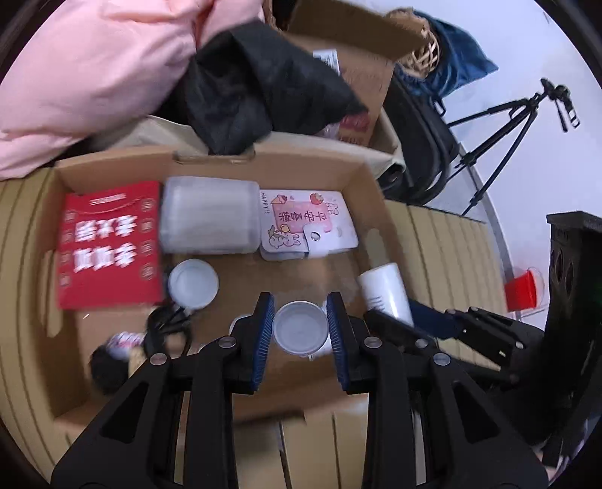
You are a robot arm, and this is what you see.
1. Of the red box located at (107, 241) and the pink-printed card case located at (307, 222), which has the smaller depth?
The red box is closer.
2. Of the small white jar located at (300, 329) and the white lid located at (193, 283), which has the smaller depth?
The small white jar is closer.
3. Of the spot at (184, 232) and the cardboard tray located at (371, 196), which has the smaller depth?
The spot at (184, 232) is closer.
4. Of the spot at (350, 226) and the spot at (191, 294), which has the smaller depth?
The spot at (191, 294) is closer.
